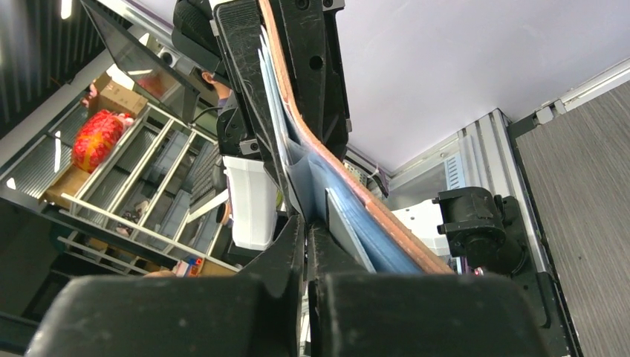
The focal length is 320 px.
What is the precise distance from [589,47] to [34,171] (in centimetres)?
446.2

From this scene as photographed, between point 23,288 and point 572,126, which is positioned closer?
point 572,126

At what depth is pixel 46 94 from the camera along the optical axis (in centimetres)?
357.2

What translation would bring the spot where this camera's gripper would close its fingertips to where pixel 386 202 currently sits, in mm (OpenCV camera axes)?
(188, 31, 635)

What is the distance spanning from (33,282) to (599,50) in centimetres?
474.8

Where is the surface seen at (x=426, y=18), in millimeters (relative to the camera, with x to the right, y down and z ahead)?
(191, -271, 528)

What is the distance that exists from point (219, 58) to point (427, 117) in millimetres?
524

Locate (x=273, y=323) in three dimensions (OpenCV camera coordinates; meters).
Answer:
(-0.006, 0.021, 0.049)

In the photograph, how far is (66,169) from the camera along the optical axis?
3.279m

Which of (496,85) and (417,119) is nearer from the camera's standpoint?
(496,85)

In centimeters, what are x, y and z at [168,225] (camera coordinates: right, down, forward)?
(-159.9, 48.4, 358.7)

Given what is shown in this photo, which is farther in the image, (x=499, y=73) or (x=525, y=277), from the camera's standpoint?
(x=499, y=73)

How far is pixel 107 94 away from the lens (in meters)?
3.613

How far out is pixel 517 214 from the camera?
0.479 meters

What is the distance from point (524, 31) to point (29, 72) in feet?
13.833

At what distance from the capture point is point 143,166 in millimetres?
3720

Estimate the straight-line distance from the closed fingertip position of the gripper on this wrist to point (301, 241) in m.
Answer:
0.041

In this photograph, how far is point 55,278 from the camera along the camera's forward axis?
11.748 ft

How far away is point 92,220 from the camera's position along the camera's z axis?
334.7 centimetres

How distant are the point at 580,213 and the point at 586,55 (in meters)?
0.290

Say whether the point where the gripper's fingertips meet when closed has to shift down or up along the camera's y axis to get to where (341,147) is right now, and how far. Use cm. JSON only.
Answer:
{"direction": "up", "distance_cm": 4.1}

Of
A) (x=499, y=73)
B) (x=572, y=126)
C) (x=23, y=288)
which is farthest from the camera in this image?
(x=23, y=288)

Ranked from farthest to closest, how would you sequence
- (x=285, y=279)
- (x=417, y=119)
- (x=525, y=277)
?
(x=417, y=119), (x=525, y=277), (x=285, y=279)

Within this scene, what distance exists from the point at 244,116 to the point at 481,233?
317 mm

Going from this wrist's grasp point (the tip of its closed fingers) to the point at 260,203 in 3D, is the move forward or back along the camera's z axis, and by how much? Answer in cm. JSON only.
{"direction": "forward", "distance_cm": 24.4}

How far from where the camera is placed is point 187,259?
3535 mm

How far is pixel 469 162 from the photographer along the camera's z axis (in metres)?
0.622
